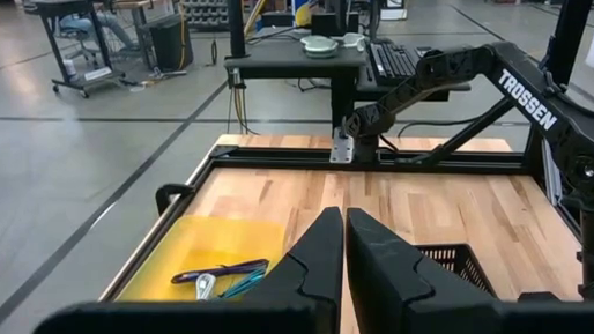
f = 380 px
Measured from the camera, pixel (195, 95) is 133.2 in away.
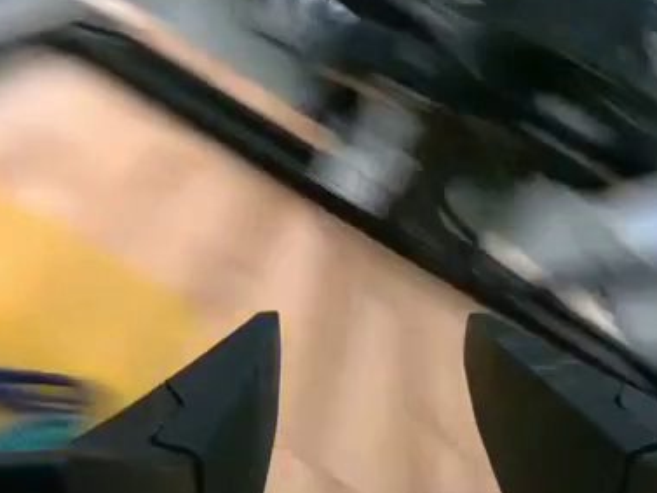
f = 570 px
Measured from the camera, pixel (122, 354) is 12.7 in away.
